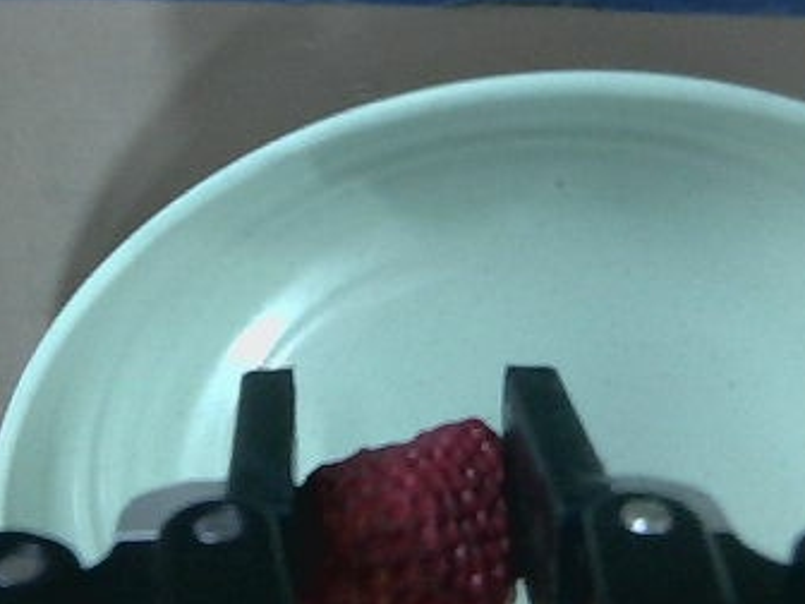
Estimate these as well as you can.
the strawberry gripper-relative location:
2 millimetres to the left, then 2 millimetres down, then 31 millimetres back
the plate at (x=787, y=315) gripper-relative location:
67 millimetres to the right, then 5 millimetres up, then 36 millimetres forward
